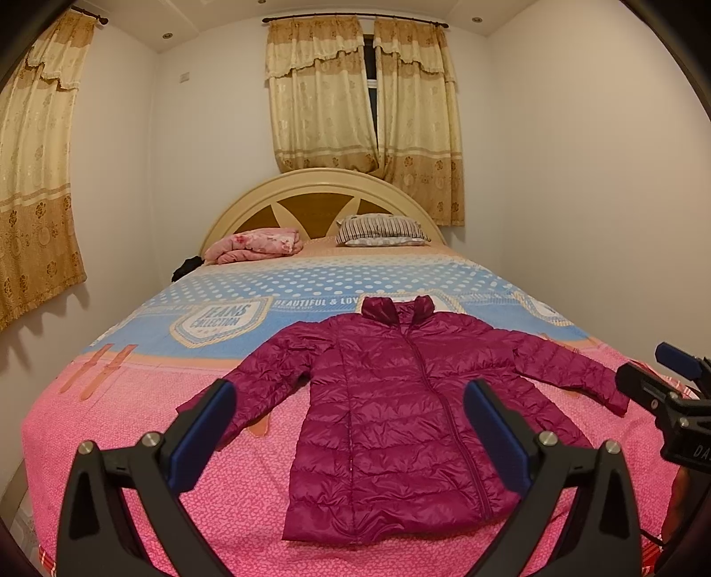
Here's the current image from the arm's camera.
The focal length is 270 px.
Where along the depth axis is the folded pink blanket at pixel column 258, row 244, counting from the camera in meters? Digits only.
1.46
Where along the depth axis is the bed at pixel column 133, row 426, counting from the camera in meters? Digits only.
0.34
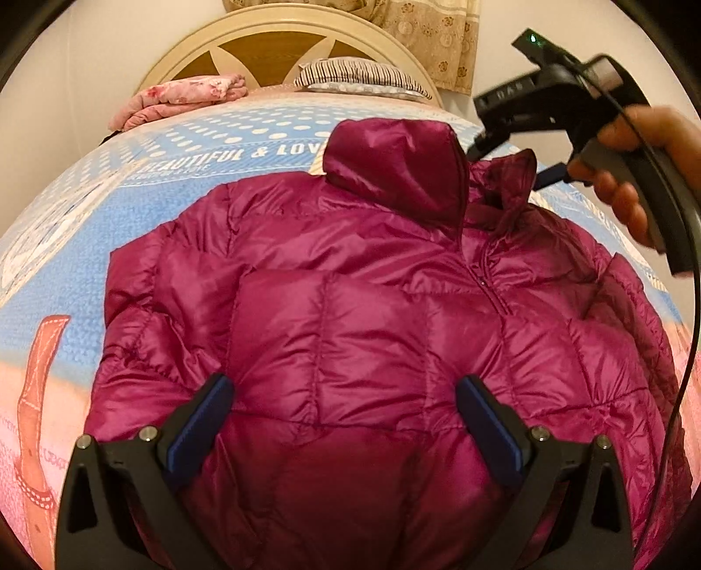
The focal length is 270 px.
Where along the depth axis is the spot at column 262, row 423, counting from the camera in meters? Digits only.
0.09
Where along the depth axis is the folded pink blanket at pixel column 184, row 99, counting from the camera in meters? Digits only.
0.64
